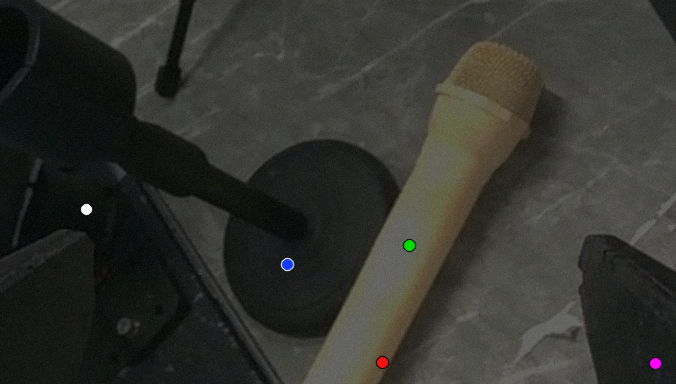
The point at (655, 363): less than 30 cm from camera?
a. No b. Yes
b

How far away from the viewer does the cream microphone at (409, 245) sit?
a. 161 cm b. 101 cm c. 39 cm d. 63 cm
c

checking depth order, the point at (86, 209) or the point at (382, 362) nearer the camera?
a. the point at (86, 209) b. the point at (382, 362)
b

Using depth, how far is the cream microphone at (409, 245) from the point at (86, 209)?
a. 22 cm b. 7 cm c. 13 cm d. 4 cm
a

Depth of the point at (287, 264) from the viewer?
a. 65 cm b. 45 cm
b

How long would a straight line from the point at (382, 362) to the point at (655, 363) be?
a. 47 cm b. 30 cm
b

